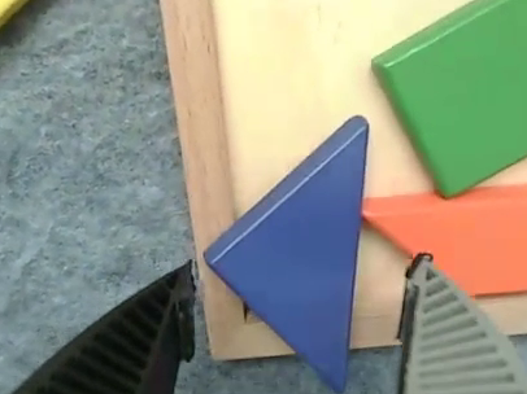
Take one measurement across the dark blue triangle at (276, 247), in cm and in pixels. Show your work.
Actual span ≈ 3.2 cm
Endpoints: (215, 241), (358, 255)
Span in pixels = √((358 − 215)² + (255 − 241)²) = 144 px
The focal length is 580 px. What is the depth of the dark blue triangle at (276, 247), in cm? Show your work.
Depth = focal length × actual span / span in pixels = 580 × 3.2 / 144 = 12.9 cm
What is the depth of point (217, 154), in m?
0.13
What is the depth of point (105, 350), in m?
0.10
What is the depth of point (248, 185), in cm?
13.8
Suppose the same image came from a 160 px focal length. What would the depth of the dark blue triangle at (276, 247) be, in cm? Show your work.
Depth = focal length × actual span / span in pixels = 160 × 3.2 / 144 = 3.6 cm
